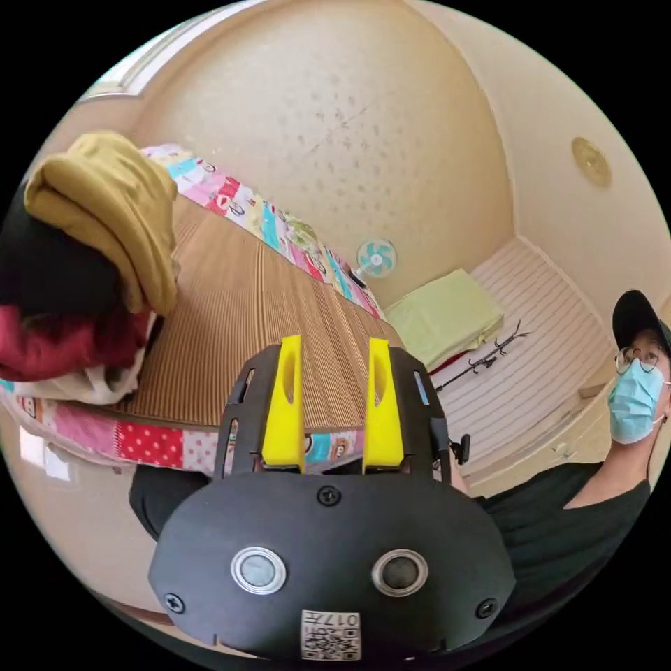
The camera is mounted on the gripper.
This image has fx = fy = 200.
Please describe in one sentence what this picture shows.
A fisheye view shows a black gripper with yellow fingers in front of a bed covered by a brown striped mat, with a stack of folded clothes on the left and a masked person wearing a cap on the right.
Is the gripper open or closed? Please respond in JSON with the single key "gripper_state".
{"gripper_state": "open"}
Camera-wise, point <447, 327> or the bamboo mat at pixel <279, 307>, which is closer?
bamboo mat at pixel <279, 307>
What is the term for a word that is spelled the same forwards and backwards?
A palindrome
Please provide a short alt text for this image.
A gripper faces a bed with a pile of folded clothes in a bedroom.
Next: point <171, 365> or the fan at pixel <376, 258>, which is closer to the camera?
point <171, 365>
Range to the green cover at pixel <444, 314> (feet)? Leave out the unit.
7.3
